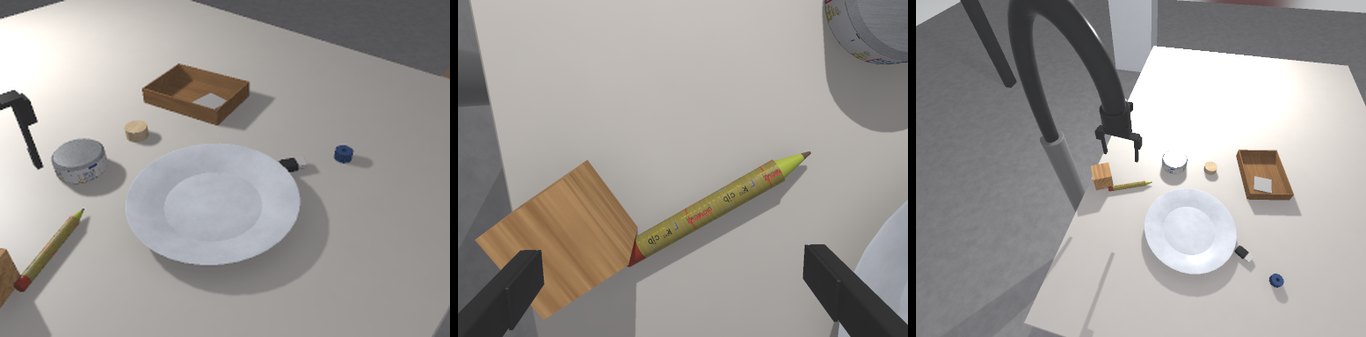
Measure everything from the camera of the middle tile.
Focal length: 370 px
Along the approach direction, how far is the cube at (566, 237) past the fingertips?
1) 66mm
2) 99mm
1
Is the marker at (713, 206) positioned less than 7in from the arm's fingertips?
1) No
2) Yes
2
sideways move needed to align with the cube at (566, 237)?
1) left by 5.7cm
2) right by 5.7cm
1
